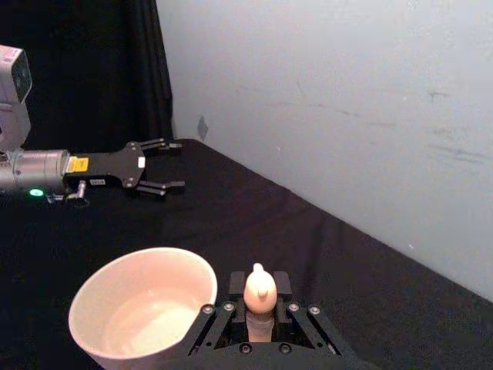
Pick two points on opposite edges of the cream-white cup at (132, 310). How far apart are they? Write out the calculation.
Real size: about 13.0 cm
Endpoints: (91, 356), (188, 251)
Size in the image = sqrt((188 - 91)^2 + (356 - 251)^2) = 143 px
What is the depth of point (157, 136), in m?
1.031
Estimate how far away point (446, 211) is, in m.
0.370
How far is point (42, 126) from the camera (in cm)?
84.6
